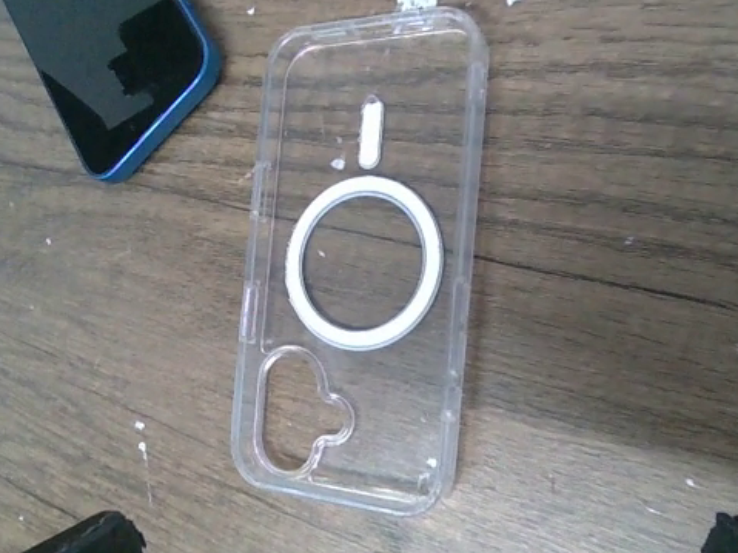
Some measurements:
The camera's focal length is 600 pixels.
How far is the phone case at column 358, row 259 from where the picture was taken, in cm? The range from the camera to the phone case at column 358, row 259 is 19.7 centimetres.
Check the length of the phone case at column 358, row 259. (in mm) The maximum extent of the phone case at column 358, row 259 is roughly 160 millimetres.
